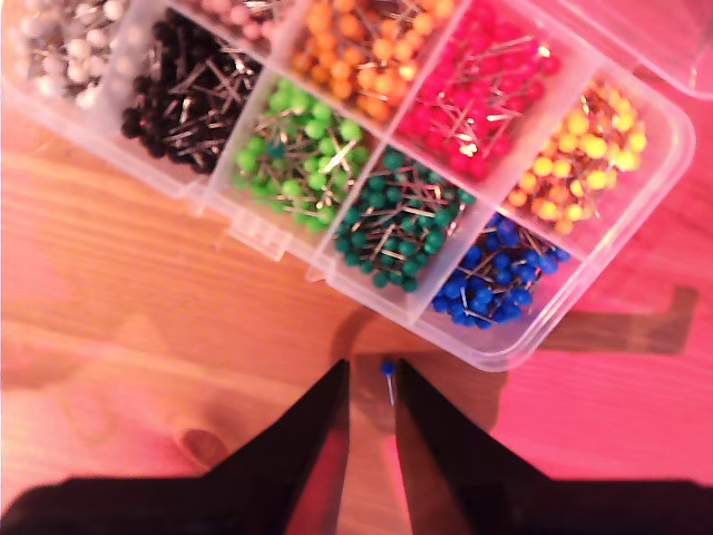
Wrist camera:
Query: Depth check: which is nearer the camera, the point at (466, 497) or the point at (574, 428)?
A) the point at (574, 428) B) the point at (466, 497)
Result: B
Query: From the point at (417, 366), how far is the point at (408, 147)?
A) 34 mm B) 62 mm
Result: B
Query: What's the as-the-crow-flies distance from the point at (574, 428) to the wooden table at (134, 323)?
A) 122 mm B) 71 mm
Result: A
